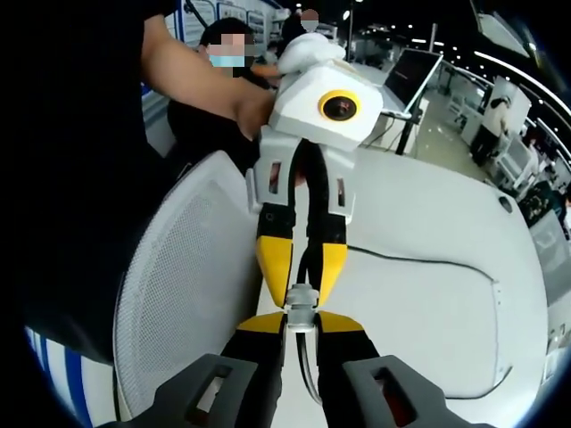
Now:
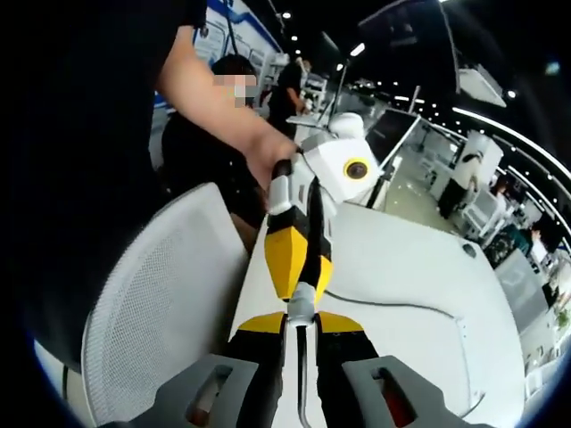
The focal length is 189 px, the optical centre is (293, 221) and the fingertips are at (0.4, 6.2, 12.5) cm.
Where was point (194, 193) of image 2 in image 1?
[201, 166]
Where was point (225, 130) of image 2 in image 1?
[211, 103]
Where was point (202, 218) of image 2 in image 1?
[216, 187]
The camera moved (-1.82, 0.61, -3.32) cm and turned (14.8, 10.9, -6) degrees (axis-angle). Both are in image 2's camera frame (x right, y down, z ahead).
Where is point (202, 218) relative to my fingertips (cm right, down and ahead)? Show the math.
Same point in image 1: (216, 187)
Lens distortion: too large to triangulate
Depth ≈ 30.4 cm
Right of the camera ≈ -15.9 cm
Down from the camera ≈ -0.4 cm
From the fingertips = (right, down, depth) - fingertips = (-15.9, -0.4, 30.4) - (0.4, 6.2, 12.5) = (-16.3, -6.6, 17.9) cm
Is that point where the fingertips would close? no
